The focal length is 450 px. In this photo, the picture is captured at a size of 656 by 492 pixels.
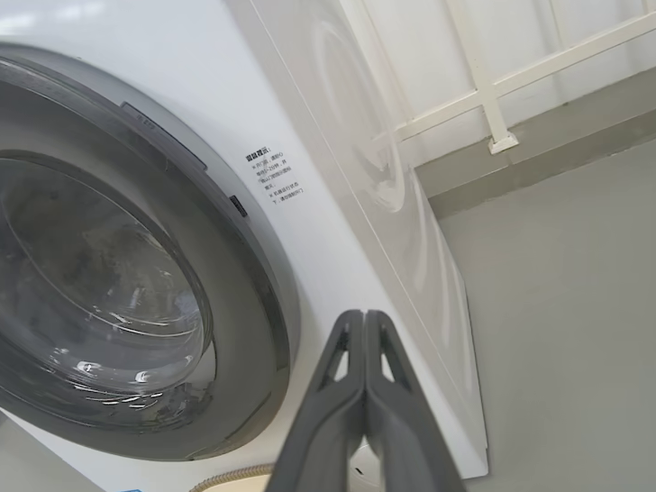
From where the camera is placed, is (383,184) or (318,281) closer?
(318,281)

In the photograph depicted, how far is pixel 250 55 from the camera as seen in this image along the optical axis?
12.47 inches

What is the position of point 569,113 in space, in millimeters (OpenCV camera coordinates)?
(617, -341, 1095)

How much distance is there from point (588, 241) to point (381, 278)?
59.1 cm

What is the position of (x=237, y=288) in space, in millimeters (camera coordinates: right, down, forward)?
(-74, 35, 367)

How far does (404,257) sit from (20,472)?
126.5 centimetres

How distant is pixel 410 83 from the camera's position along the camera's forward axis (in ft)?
3.494

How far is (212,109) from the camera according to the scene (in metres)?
0.339

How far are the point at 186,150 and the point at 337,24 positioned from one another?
0.306 meters

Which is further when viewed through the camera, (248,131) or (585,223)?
(585,223)

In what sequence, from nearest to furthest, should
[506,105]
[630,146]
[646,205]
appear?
1. [646,205]
2. [630,146]
3. [506,105]

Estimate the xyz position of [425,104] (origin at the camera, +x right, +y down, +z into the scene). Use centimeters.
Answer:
(24.3, -35.2, 108.4)

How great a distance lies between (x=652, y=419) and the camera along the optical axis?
0.490 m

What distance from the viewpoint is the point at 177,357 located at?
50.8 cm

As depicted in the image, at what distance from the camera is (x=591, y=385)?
1.859 feet

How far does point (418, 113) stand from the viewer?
1100 mm

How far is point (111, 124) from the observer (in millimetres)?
314

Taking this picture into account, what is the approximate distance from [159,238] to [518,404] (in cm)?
51.7

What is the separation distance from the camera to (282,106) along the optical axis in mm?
334

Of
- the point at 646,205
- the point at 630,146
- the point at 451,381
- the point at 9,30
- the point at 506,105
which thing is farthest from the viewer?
the point at 506,105

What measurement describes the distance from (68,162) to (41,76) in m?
0.076

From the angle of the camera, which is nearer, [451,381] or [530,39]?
[451,381]

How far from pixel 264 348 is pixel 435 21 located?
2.933 feet
